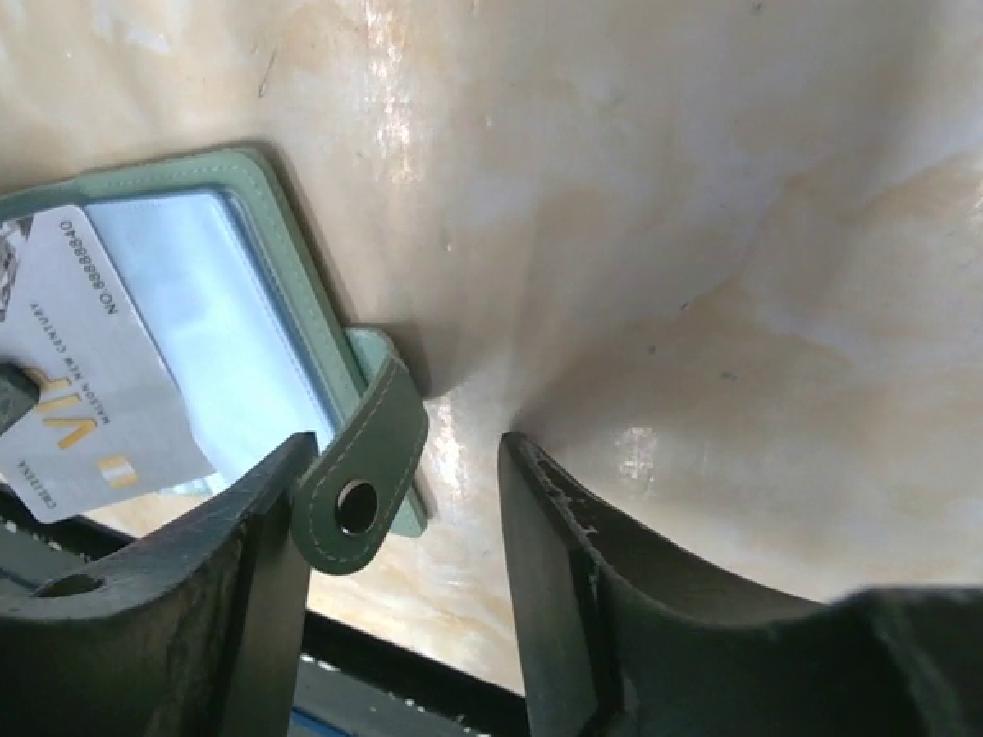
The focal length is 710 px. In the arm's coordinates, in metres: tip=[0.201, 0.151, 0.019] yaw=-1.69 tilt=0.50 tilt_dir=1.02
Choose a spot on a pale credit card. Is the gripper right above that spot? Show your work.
Pale credit card: at (46, 360)
Going straight down, the gripper lands at: (430, 416)
Error right in the picture ≈ -0.096 m
Error up in the picture ≈ -0.003 m
Picture right, in the arm's axes = (cos(yaw), sin(yaw)) = (cos(-1.69), sin(-1.69)) = (-0.119, -0.993)
Picture up, in the arm's axes = (-sin(yaw), cos(yaw)) = (0.993, -0.119)
Move = error right · picture right + error up · picture up = -0.096 · (-0.119, -0.993) + (-0.003) · (0.993, -0.119) = (0.008, 0.096) m
Goal = tip + move = (0.201, 0.151) + (0.008, 0.096) = (0.209, 0.247) m
Distance to move = √(0.008² + 0.096²) = 0.096 m
Lined up (within 0.02 m)? 0.096 ≥ 0.02, so no
